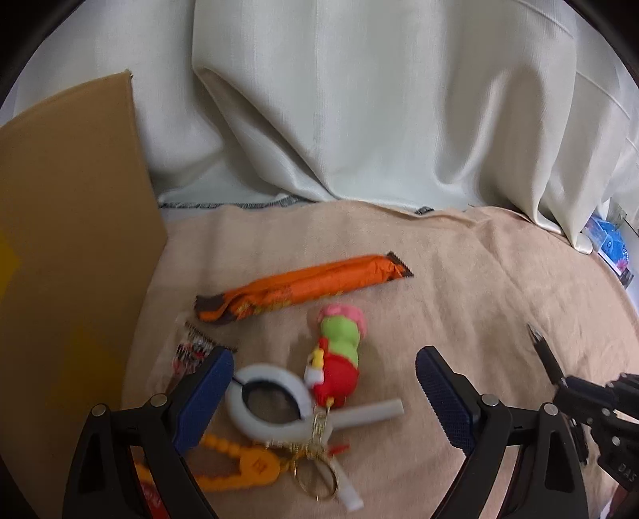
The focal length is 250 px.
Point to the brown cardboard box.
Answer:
[68,247]

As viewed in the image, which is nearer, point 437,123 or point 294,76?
point 294,76

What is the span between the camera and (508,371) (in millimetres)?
133

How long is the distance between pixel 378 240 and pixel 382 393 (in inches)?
5.19

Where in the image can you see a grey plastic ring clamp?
(267, 403)

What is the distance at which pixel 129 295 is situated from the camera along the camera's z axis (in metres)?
0.134

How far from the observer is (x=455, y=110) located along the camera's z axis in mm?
201

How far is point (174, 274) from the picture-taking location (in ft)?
0.560

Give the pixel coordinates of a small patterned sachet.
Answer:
[192, 351]

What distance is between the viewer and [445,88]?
182mm

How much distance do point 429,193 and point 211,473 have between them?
343mm

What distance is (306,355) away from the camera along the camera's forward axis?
0.139 metres

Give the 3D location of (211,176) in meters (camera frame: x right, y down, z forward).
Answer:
(-0.132, -0.120, 0.248)

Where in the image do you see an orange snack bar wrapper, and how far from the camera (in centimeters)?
(304, 287), 14.6 centimeters

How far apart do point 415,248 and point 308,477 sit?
195 millimetres

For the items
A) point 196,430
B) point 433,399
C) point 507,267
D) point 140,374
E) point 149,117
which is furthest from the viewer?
point 507,267

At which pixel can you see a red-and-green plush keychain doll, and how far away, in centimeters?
(340, 355), 11.5 centimeters

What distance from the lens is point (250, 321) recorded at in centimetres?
14.9

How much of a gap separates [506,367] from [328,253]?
0.554 ft

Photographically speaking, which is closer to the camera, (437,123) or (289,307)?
(289,307)

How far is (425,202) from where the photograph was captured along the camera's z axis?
27.6 centimetres

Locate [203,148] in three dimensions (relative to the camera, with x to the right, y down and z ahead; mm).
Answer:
(-125, -134, 205)

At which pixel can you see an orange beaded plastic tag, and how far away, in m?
(248, 467), 0.085 m
